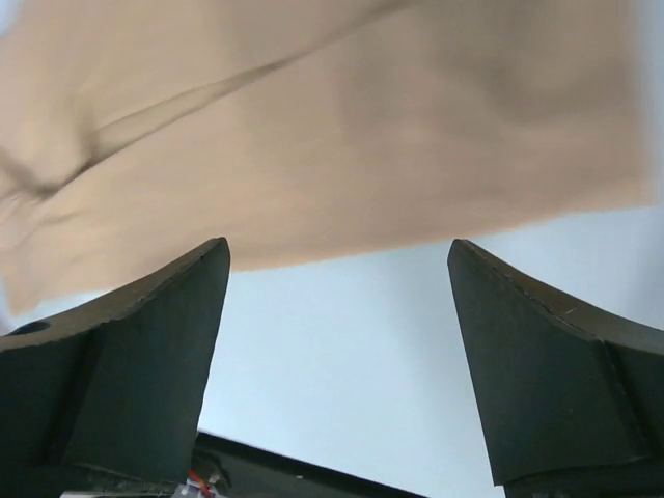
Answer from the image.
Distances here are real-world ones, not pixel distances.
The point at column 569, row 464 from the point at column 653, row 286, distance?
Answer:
Approximately 0.194 m.
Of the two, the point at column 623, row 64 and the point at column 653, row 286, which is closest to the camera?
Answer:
The point at column 623, row 64.
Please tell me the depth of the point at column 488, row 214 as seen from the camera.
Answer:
Approximately 0.225 m.
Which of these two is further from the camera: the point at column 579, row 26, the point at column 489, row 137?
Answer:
The point at column 489, row 137.
